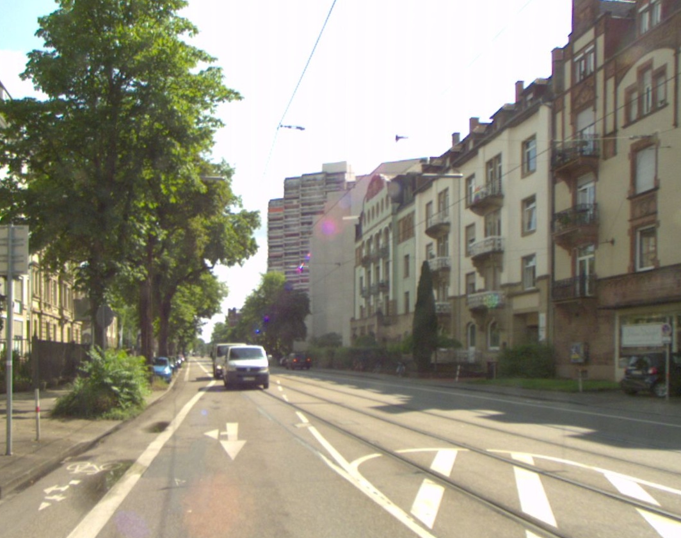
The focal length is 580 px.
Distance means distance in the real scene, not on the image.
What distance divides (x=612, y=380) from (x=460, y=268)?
59.0 feet

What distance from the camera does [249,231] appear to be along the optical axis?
38001mm

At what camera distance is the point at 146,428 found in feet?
42.0

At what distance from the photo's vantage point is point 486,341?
4139 cm

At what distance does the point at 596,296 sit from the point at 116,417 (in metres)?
25.5

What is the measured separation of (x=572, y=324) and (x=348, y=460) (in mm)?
27305

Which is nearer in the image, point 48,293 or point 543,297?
point 543,297

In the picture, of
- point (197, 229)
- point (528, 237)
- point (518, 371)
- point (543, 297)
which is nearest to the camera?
point (197, 229)

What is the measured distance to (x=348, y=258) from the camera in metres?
80.7

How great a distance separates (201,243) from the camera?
29657 mm

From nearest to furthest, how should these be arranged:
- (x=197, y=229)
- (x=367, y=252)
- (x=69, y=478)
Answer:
(x=69, y=478)
(x=197, y=229)
(x=367, y=252)

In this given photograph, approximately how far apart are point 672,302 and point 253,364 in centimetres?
1695

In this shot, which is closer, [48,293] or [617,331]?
[617,331]

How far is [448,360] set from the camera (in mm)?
41832

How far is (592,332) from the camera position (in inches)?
1252

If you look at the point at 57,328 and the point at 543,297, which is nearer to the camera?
the point at 543,297

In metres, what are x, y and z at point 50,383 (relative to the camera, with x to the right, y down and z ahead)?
(-12.15, 4.64, 22.19)

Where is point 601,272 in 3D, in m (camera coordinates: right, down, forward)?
(12.38, 0.48, 31.69)

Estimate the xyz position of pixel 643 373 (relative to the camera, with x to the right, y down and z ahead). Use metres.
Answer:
(10.22, 3.81, 22.11)

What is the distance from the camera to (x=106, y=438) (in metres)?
11.6

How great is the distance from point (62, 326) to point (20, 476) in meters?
47.2

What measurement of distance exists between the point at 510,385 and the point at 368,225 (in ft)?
137

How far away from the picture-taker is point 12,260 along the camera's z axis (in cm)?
817
